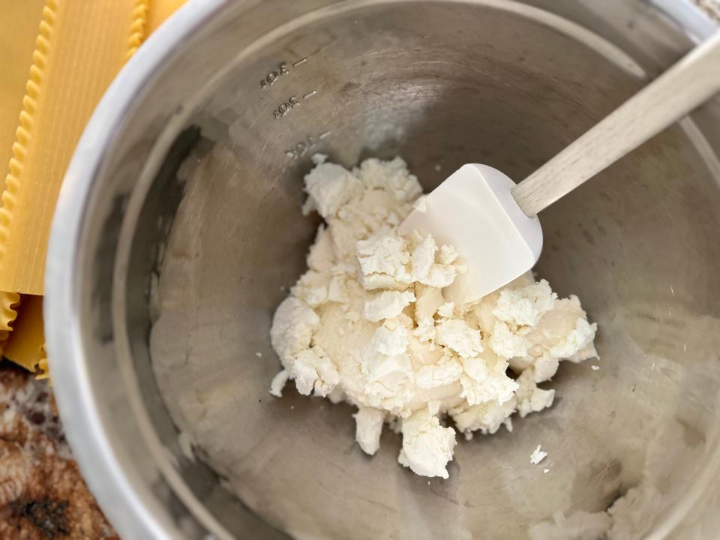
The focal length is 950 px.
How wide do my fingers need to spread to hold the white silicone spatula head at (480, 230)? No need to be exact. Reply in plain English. A grasp on the white silicone spatula head at (480, 230) requires a jaw opening of about 0.06 metres.
